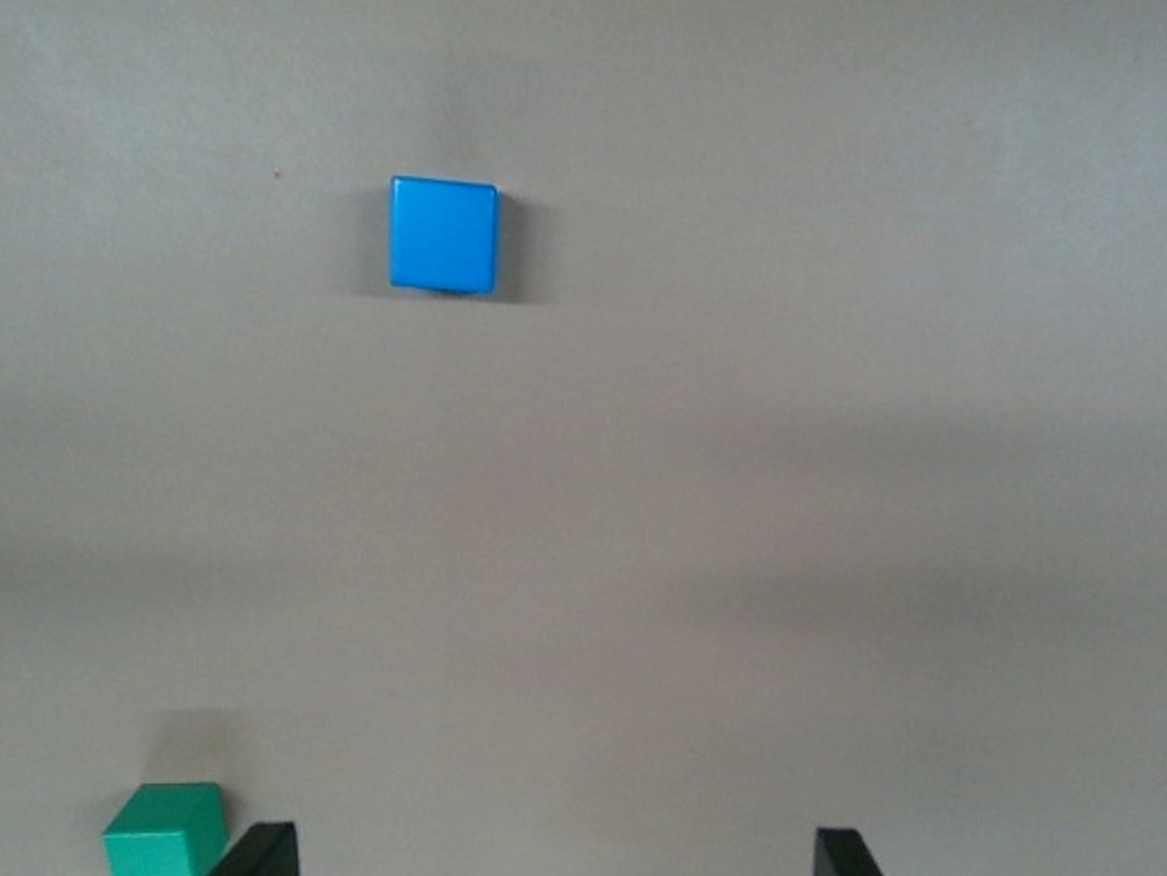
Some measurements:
Q: Seen from the camera, does reaching the blue block at 441,222 from its left put the hand between the green cube at 163,838 and the blue block at 441,222? Answer in JSON.
A: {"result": "yes"}
Q: If the green cube at 163,838 is dragged toward the blue block at 441,222, which side of the green cube at 163,838 trails, left or right? Answer in JSON.
A: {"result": "left"}
Q: If the items were listed from top to bottom as they appear in the image, would the blue block at 441,222 come before the green cube at 163,838? Answer in JSON.
A: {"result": "yes"}
